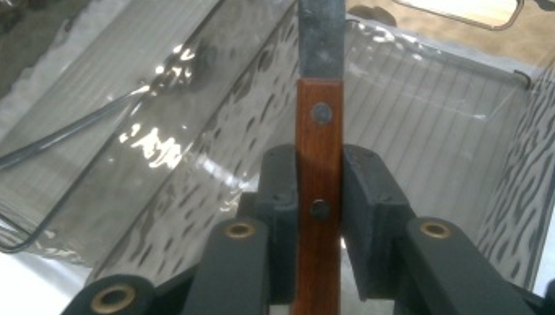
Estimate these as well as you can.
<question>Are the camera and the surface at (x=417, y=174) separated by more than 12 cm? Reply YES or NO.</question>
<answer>YES</answer>
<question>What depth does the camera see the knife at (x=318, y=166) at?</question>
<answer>Somewhere near 8.7 cm.</answer>
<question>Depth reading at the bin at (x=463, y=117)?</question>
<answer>24.8 cm, roughly.</answer>
